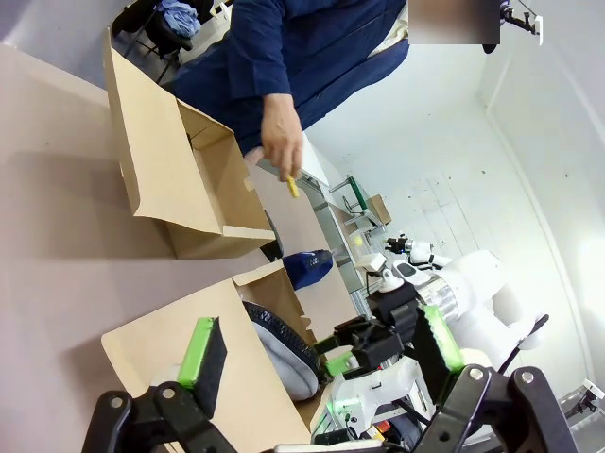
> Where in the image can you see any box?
column 179, row 178
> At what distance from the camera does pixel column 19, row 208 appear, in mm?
258 millimetres
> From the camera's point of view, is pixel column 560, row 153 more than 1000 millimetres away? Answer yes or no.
yes
